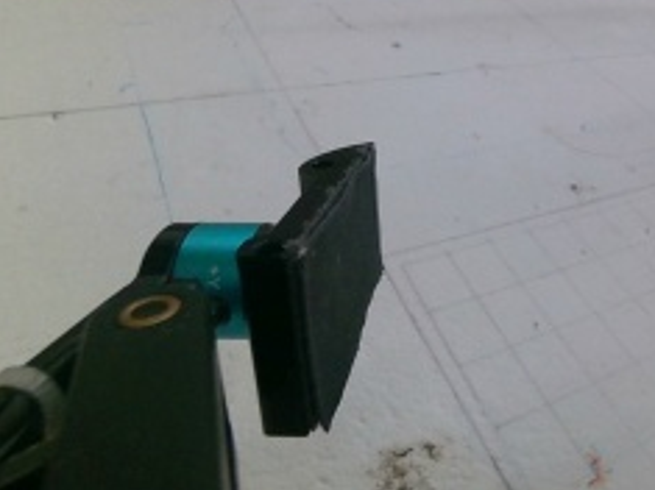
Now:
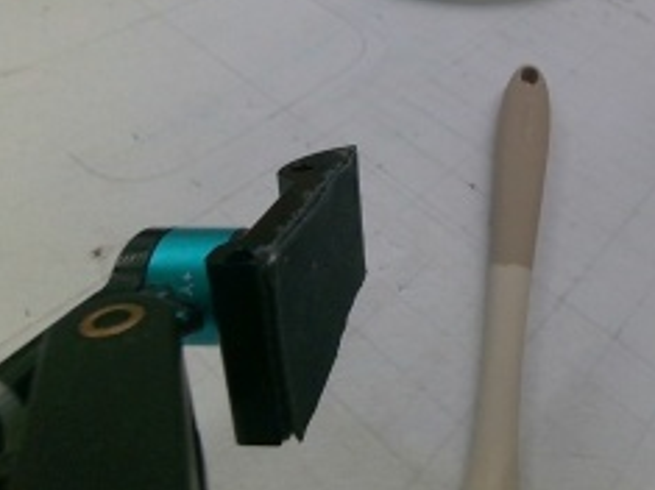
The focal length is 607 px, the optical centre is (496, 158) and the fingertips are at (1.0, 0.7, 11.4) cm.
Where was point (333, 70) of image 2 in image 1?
out of view
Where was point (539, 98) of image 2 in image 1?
out of view
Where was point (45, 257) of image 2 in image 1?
[541, 180]
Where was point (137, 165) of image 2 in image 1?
[589, 144]
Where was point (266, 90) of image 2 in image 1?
out of view
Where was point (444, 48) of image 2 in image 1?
out of view
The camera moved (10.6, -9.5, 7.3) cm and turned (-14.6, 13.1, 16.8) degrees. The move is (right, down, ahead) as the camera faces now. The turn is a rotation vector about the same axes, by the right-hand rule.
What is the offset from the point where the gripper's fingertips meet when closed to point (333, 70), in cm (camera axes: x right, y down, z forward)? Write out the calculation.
Same point in image 1: out of view, so can't triangulate
Estimated depth ≈ 29.9 cm
Right of the camera = (x − centre x) × depth / focal length = (333 − 496) × 29.9 / 607 = -8.0 cm
Down from the camera = (y − centre y) × depth / focal length = (70 − 158) × 29.9 / 607 = -4.3 cm
From the fingertips = (right, down, depth) − fingertips = (-8.0, -4.3, 29.9) − (1.0, 0.7, 11.4) = (-9.0, -5.0, 18.5) cm
Between the fingers? no
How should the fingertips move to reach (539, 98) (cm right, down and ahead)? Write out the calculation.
Same point in image 1: out of view, so can't triangulate
Estimated depth ≈ 28.1 cm
Right of the camera = (x − centre x) × depth / focal length = (539 − 496) × 28.1 / 607 = 2.0 cm
Down from the camera = (y − centre y) × depth / focal length = (98 − 158) × 28.1 / 607 = -2.8 cm
From the fingertips = (right, down, depth) − fingertips = (2.0, -2.8, 28.1) − (1.0, 0.7, 11.4) = (1.0, -3.5, 16.7) cm
Between the fingers? no
